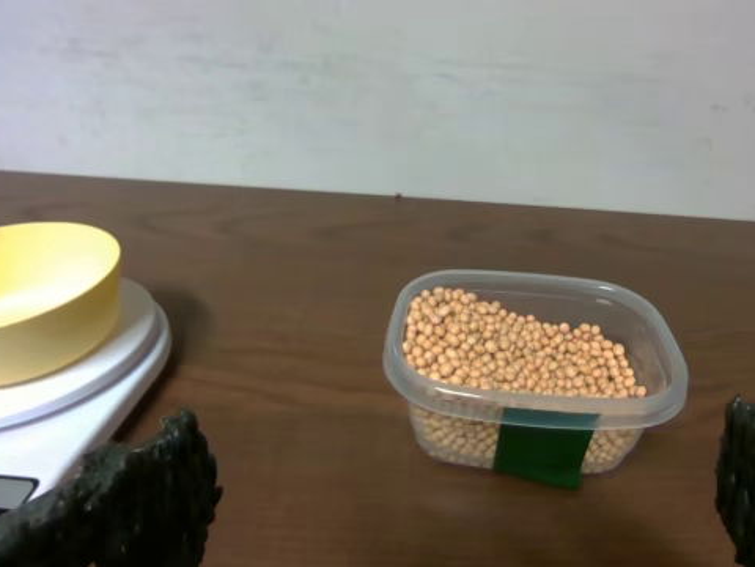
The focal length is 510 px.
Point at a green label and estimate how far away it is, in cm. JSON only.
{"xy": [545, 444], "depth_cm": 26.1}
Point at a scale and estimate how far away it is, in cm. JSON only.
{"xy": [90, 378], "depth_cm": 28.0}
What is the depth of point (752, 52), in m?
0.530
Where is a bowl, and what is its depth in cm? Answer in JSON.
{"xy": [25, 300], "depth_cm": 32.3}
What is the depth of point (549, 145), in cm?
57.9
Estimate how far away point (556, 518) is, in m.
0.265
